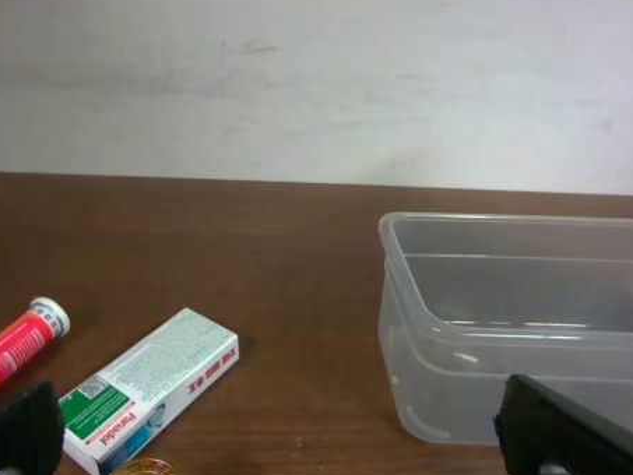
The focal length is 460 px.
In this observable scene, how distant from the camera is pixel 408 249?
0.34 metres

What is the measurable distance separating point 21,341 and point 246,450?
173mm

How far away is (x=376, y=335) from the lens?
1.217 ft

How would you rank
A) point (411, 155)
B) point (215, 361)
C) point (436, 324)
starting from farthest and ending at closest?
point (411, 155)
point (215, 361)
point (436, 324)

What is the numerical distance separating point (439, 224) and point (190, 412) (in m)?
0.22

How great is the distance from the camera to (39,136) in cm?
58.9

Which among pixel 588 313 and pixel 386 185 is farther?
pixel 386 185

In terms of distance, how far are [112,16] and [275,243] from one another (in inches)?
13.32

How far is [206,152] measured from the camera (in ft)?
2.01

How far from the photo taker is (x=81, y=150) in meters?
0.60

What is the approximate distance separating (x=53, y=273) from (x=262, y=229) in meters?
0.22

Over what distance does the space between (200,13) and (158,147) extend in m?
0.18

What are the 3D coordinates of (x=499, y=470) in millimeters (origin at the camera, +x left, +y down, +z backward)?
(-109, 139, -275)

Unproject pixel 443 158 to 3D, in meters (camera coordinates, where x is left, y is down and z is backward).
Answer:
(-0.172, -0.107, -0.631)

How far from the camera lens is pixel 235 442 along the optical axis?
27.5cm

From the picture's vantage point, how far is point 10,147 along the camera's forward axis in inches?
23.43

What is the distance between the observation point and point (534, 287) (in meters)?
0.37

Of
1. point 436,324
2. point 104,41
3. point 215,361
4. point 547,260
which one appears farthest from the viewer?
point 104,41

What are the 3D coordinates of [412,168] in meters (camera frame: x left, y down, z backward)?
(-0.131, -0.095, -0.636)

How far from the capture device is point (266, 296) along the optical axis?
0.41 metres

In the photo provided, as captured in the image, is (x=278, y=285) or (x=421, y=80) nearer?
(x=278, y=285)

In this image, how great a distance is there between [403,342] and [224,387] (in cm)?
13.0

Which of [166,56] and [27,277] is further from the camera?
[166,56]
